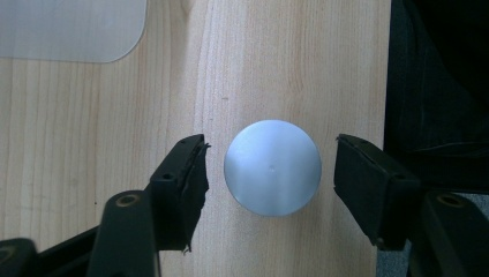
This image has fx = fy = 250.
How far should the jaws open to grab the smooth round silver cap at (272, 159)? -> about 4.0 centimeters
What's the range from the camera to the smooth round silver cap at (272, 159)? -> about 10.3 centimeters
